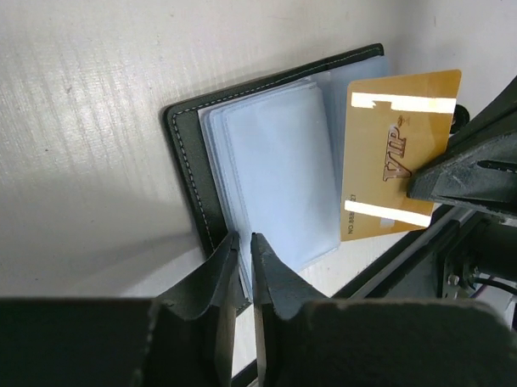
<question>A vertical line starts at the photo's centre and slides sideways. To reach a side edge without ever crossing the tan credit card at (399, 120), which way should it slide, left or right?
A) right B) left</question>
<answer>B</answer>
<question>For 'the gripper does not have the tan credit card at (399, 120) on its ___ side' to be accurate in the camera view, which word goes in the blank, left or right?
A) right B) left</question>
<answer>B</answer>
